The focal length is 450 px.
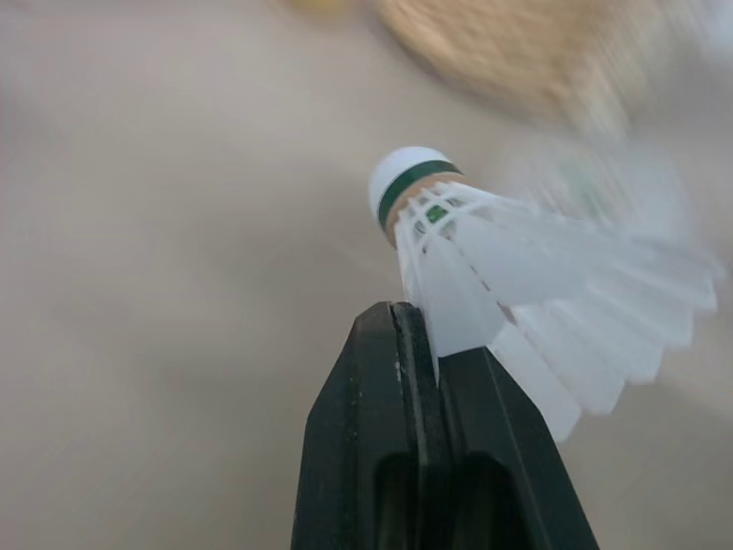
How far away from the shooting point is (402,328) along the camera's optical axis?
0.07 meters

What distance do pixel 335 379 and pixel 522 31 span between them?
10.25 inches

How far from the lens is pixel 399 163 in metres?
0.11

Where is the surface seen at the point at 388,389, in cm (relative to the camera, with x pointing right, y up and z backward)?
(0.3, -1.6, -6.3)

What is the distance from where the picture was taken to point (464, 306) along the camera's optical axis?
76 millimetres

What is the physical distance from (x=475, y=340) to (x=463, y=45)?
26.5 cm

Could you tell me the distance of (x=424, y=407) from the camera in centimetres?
6.2

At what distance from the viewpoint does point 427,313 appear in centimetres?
7.6

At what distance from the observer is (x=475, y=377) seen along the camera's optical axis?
65mm

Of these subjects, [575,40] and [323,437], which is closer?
[323,437]

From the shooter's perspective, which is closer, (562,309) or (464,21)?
(562,309)

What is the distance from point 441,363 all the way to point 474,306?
14 mm

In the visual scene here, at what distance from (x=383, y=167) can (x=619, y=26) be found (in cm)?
20.1

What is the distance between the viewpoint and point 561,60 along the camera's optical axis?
9.92 inches

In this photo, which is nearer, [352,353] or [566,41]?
[352,353]

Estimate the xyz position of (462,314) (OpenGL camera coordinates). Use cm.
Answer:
(1.6, -0.7, -7.4)

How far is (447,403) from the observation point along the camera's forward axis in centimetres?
6.2

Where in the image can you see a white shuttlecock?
(505,258)
